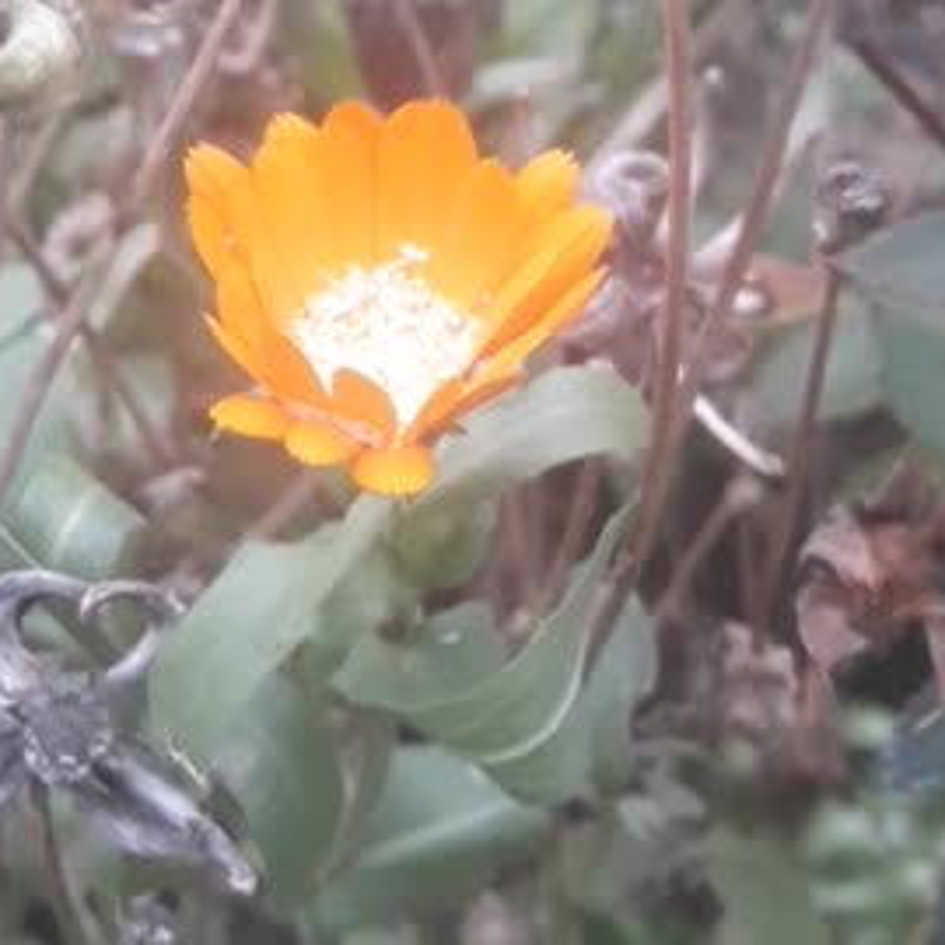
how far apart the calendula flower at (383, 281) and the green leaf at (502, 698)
52 mm
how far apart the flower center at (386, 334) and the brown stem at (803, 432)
55 mm
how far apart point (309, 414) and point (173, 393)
126 mm
